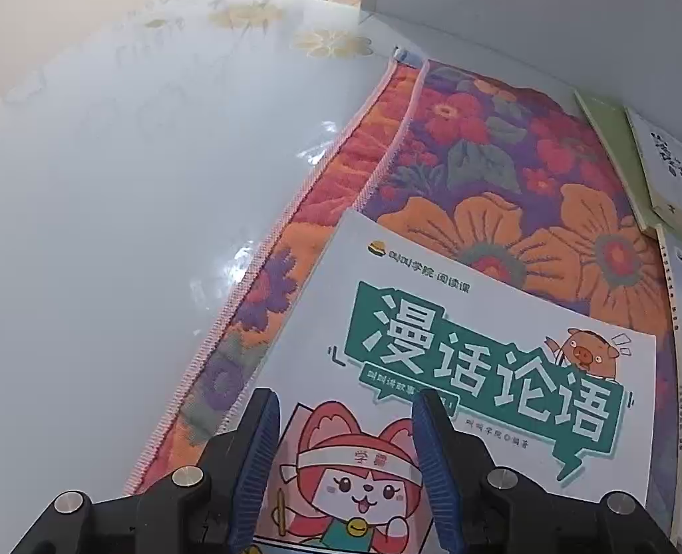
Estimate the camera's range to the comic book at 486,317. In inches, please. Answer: Close to 7 inches.
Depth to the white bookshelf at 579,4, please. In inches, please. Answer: 12 inches or so.
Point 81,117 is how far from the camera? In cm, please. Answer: Maybe 25 centimetres.
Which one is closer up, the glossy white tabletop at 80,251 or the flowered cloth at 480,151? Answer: The closer one is the glossy white tabletop.
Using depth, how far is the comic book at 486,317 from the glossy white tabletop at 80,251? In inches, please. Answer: I get 8 inches.
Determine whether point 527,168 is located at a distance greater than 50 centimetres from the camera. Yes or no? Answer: no
